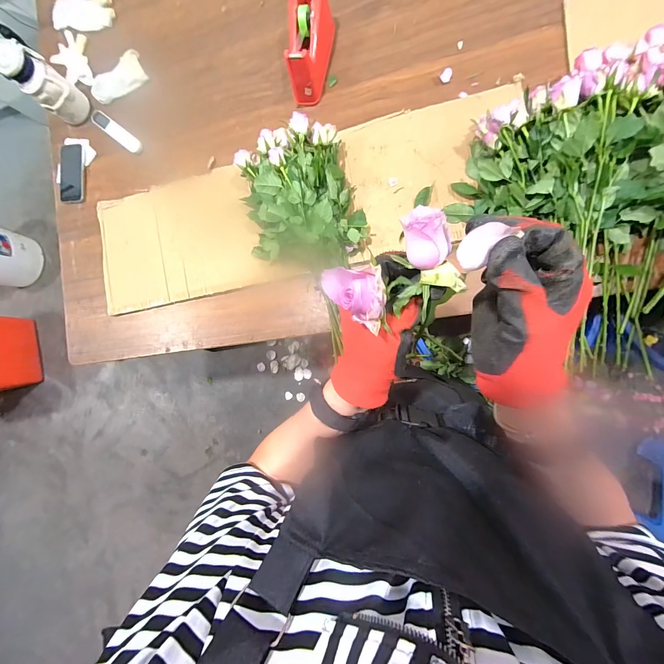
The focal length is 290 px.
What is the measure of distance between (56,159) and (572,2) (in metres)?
1.416

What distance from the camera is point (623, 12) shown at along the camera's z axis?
1.939 ft

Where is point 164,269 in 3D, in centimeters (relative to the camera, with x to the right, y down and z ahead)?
(-42.8, -16.1, 73.9)

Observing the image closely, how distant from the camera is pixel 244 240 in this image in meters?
0.700

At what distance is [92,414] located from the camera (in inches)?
63.94

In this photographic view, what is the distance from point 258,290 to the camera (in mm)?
702

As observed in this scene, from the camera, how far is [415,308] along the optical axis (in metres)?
0.223

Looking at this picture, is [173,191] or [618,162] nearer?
[618,162]

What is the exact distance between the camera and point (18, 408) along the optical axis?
1.670 metres

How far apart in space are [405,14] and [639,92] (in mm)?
531

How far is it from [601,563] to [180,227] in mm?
912

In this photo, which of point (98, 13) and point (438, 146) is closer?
point (438, 146)

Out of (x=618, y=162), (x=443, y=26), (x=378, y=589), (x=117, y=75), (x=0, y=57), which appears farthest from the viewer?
(x=117, y=75)

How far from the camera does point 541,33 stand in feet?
2.020

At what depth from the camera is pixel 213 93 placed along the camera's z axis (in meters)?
0.777

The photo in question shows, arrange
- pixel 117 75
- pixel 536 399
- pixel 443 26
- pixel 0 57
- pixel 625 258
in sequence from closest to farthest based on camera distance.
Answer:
pixel 536 399 → pixel 625 258 → pixel 443 26 → pixel 0 57 → pixel 117 75

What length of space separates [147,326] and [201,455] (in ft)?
3.464

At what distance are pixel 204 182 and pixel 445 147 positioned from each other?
59.2cm

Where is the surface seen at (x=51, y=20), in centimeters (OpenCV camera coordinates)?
(-99.5, -110.3, 102.3)

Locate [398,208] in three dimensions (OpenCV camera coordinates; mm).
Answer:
(146, -273, 637)

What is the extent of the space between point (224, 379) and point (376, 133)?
1.214m

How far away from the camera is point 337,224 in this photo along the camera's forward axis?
0.632m

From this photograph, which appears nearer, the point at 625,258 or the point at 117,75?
the point at 625,258
